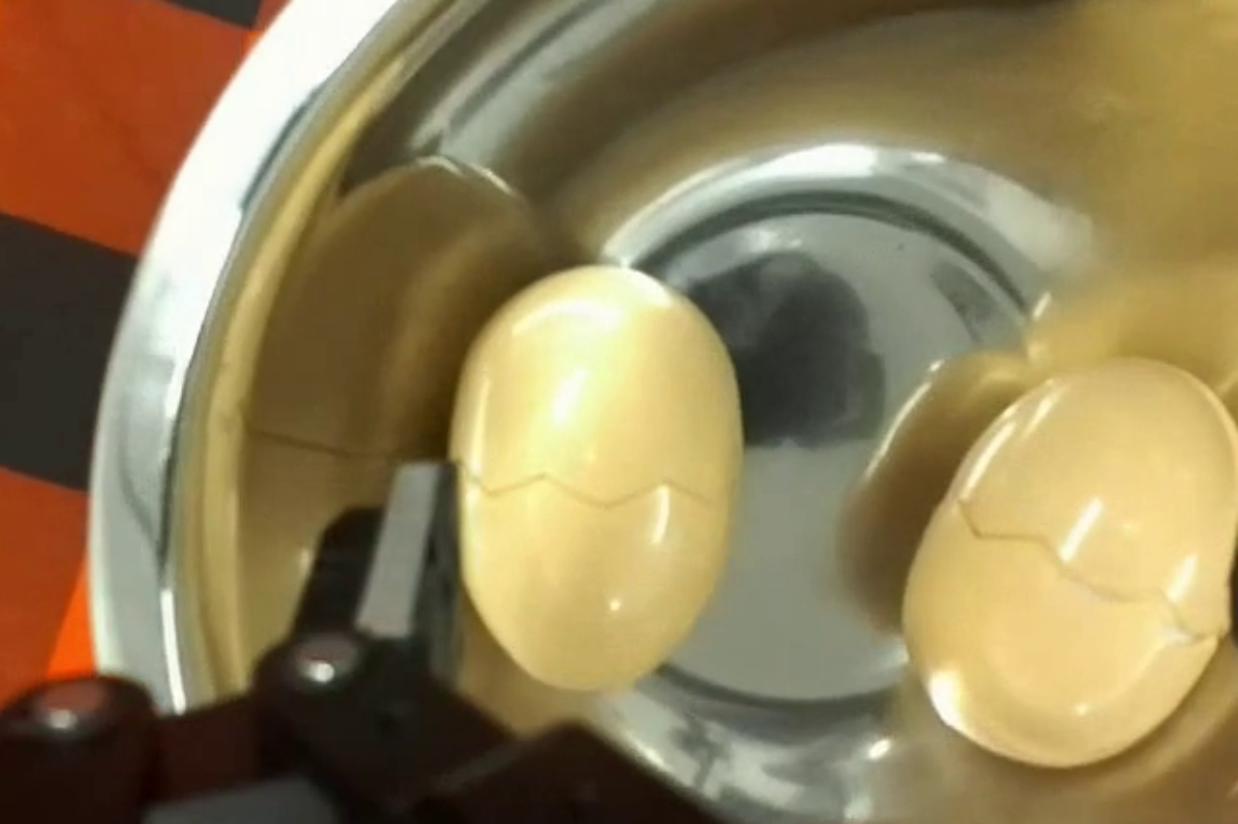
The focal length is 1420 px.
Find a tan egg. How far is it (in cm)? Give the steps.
Location: (595, 410)
Opposite edges: (596, 267), (596, 689)
Size in the image = 689 - 267 = 422 px
True size: about 6.2 cm
Distance from the camera = focal length * true size / size in the image = 1420 * 6.2 / 422 = 20.9 cm
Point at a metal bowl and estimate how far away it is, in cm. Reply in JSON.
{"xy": [964, 14], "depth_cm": 20.6}
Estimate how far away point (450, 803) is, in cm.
9.2
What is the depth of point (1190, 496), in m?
0.21
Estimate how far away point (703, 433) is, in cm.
20.8
